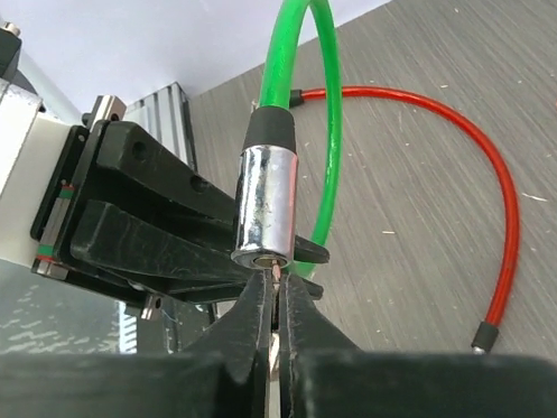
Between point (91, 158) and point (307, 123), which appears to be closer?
point (91, 158)

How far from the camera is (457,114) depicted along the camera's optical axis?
0.54 metres

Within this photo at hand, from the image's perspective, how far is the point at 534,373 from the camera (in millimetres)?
33

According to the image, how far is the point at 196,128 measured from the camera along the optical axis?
2.408 feet

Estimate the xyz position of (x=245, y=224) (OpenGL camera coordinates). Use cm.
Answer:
(-1.1, -0.5, -14.5)

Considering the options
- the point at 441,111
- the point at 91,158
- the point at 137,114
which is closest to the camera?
the point at 91,158

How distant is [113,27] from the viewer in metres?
0.73

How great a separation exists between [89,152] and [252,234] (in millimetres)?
80

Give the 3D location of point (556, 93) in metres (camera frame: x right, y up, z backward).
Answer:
(0.325, 0.135, -0.513)

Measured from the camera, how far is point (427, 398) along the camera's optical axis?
32 mm

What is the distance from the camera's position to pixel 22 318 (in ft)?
2.11

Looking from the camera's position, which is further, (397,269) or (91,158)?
(397,269)

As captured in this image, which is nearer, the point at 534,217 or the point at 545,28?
the point at 534,217

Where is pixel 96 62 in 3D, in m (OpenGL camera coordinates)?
(-0.313, 0.253, -0.770)

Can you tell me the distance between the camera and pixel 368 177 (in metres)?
0.55

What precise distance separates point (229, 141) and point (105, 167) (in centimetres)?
52.1

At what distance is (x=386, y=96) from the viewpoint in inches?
23.97

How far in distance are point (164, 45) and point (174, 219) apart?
64.5 centimetres

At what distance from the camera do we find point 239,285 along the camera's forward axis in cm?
22.8

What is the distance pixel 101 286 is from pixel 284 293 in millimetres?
118

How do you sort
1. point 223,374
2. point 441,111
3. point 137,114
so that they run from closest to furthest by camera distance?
point 223,374
point 441,111
point 137,114

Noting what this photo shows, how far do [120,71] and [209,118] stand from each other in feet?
0.65

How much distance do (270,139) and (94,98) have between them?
0.76 m
